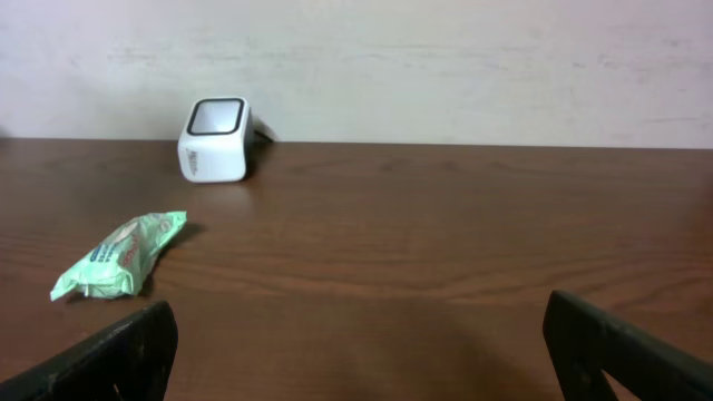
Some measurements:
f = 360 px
Prompt: Filling the blank in 'the green packet near column 107, row 276 is to the ___ of the white barcode scanner', which word makes it true, right or left?
Response: Left.

Prompt: If the camera focused exactly on the white barcode scanner, would the green packet near column 107, row 276 be blurred because it lies in front of the focus or behind the focus?
Response: In front of the focus.

Prompt: When the wrist drifts right in the image from above the green packet near column 107, row 276, is it going toward or away from the white barcode scanner?
Response: Toward.

Prompt: If pixel size alone were used to judge real size, would that method underestimate or overestimate the green packet near column 107, row 276 relative to the white barcode scanner?
Response: Overestimate.

